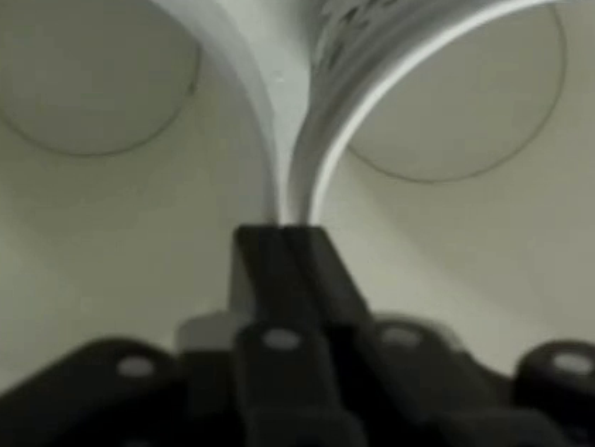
Point <389, 379> vs point <163, 60>: is the first one nearer the camera? Yes or no? yes
Point <479, 133> vs point <277, 423>: is the first one nearer the camera? Yes or no? no
Length of the straight line joining point <277, 423> and point <591, 95>? 8.1 inches
depth from camera for point <591, 95> 11.4 inches
Could you estimate how far point <385, 157> is from the camera? 12.3 inches
How far does the camera sit from point <585, 122>? 11.4 inches
What's the straight distance from point <163, 60> over to point <585, 122>? 4.5 inches
